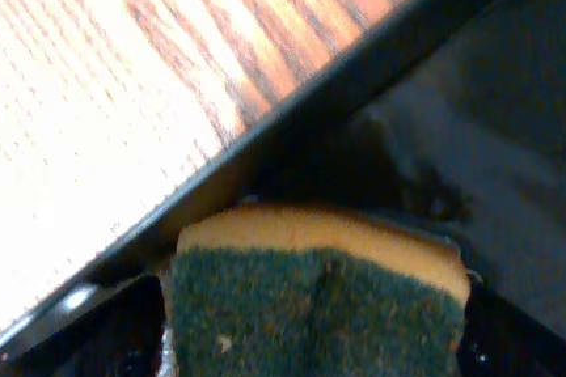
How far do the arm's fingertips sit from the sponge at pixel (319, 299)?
23 mm.

